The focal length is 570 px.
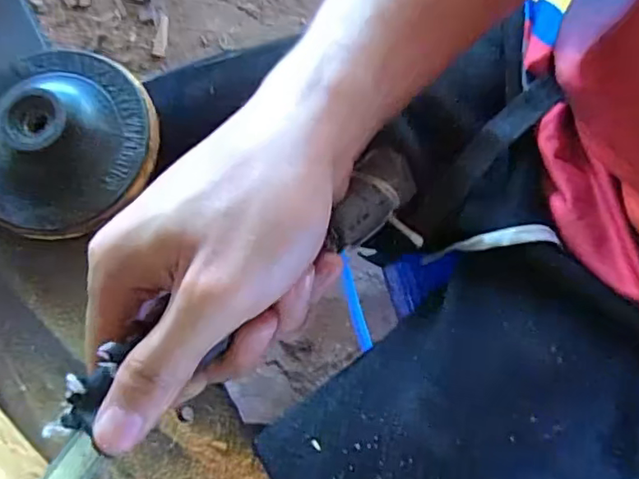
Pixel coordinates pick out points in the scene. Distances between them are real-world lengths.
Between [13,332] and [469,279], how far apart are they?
332 mm

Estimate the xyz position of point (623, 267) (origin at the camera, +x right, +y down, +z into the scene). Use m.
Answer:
(0.205, 0.019, 0.390)

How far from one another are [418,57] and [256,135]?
0.279 ft

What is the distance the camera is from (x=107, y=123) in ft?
0.864

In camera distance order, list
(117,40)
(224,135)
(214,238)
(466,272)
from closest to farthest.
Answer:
(214,238), (224,135), (466,272), (117,40)

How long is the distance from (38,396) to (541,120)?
36.7 centimetres

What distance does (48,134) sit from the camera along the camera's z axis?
24.3 cm

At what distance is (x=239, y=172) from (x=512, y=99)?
1.000ft

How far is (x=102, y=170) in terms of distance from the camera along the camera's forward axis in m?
0.260

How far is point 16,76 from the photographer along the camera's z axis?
267mm

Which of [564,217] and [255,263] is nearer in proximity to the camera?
[255,263]

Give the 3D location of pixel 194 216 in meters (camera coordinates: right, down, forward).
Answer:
(-0.040, -0.007, 0.183)

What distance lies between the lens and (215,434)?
0.248 metres

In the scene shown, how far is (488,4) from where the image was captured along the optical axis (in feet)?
0.890

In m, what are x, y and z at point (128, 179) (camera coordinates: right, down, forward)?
(-0.087, -0.027, 0.259)

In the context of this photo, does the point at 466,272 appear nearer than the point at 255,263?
No

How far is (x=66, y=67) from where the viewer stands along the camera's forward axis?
0.269m

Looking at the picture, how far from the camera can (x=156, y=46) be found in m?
1.105

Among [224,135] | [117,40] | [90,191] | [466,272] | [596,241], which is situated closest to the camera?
[224,135]

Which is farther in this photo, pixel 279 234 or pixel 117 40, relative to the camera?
pixel 117 40

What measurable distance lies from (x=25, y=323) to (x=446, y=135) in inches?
12.72

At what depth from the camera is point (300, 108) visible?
195 millimetres

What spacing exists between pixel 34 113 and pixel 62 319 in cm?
9.3
